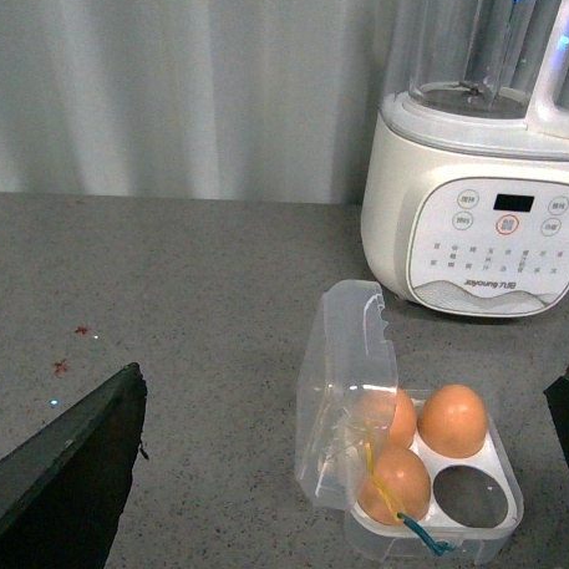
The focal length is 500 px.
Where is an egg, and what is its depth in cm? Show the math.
Pixel: (451, 425)
Edge pixels: (445, 454), (463, 384)
Size in pixels = sqrt((463 - 445)^2 + (454 - 384)^2) = 72 px
Real size ≈ 4.6 cm
Distance = focal length * real size / size in pixels = 500 * 4.6 / 72 = 31.9 cm
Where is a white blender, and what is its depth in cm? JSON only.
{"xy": [509, 67], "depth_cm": 47.1}
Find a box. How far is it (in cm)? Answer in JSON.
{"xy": [349, 357], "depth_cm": 22.7}
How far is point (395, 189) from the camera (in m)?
0.443
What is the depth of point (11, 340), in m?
0.430
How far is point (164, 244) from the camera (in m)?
0.586
